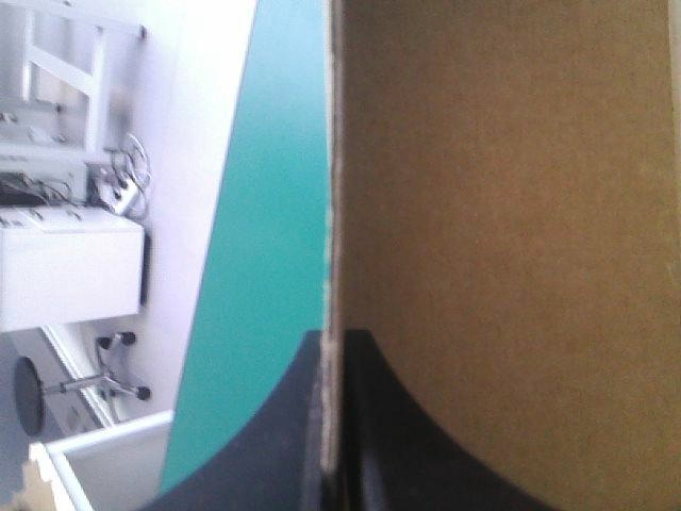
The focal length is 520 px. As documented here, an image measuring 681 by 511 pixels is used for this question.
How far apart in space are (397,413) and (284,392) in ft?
0.064

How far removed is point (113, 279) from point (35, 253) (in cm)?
32.3

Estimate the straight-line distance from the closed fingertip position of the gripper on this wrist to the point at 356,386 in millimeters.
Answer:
30

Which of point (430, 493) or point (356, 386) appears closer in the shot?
point (430, 493)

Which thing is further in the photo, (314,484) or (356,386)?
(356,386)

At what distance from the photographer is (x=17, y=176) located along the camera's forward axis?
7.607 feet

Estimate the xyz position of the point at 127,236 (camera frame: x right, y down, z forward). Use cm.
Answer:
(-90.4, 3.3, 228.7)

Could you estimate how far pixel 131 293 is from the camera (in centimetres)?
238.8

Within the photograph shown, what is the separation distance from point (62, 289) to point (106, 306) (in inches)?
7.99

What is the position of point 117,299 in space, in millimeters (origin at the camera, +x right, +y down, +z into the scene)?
(-976, 315, 2365)

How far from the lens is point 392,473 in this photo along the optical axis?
66mm

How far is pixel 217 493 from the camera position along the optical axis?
0.061 meters

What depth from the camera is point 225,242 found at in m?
0.381

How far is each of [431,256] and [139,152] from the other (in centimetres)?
238.6

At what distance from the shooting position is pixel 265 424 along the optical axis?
79mm

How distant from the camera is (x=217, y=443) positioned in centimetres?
40.3

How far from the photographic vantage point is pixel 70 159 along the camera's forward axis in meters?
2.399

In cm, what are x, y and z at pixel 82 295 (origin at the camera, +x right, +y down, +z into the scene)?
(-108.9, 28.5, 227.8)

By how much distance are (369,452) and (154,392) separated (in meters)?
2.513

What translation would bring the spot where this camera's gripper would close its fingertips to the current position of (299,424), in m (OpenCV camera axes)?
(-0.007, -0.002, -0.041)

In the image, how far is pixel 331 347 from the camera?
0.105 m
